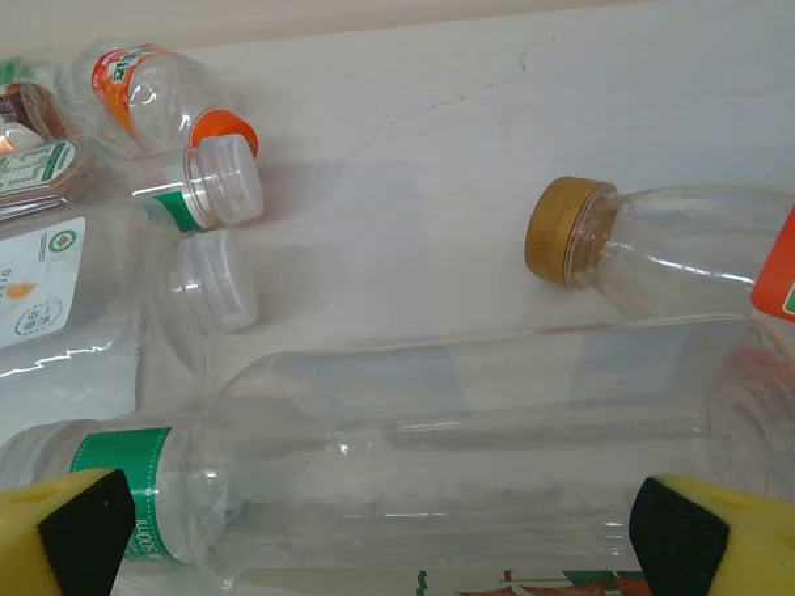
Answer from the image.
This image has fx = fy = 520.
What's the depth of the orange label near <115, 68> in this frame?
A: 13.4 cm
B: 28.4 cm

B

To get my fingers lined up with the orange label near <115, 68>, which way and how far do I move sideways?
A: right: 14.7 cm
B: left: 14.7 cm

B

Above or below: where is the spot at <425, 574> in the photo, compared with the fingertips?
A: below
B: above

A

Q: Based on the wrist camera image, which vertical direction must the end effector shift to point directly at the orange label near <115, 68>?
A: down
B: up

B

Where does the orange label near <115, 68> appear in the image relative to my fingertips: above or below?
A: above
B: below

A

